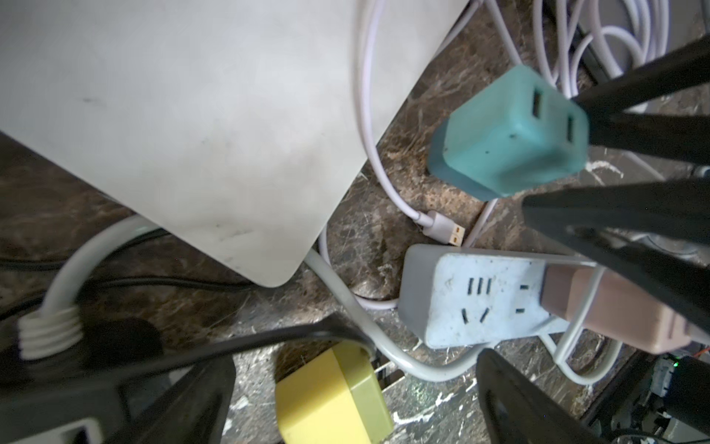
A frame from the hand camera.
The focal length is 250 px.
end-effector offset to the yellow adapter at 330,396 = Left 9mm, down 21mm, forward 0mm.
